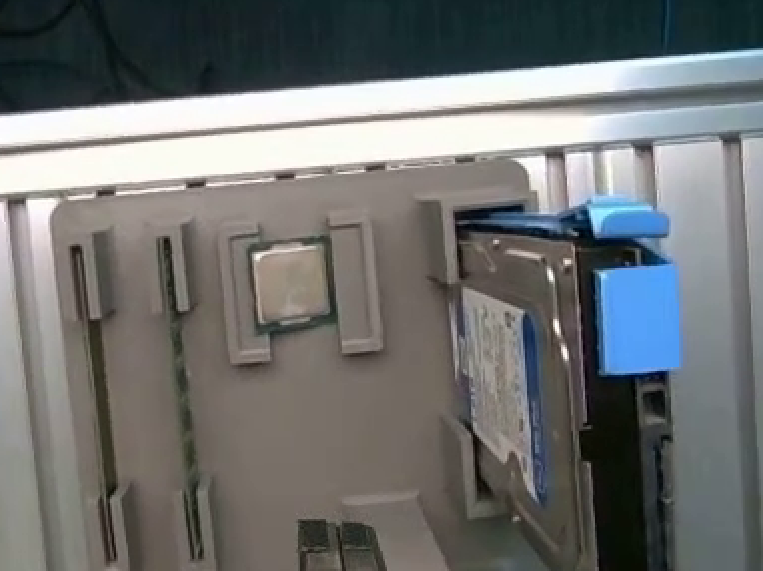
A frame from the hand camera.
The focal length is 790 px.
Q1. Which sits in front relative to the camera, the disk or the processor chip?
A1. the disk

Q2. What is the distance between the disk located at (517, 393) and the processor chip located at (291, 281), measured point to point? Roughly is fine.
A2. 12 centimeters

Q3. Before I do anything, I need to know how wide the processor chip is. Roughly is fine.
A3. 3 centimeters

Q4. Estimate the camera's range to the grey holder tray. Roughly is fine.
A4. 35 centimeters

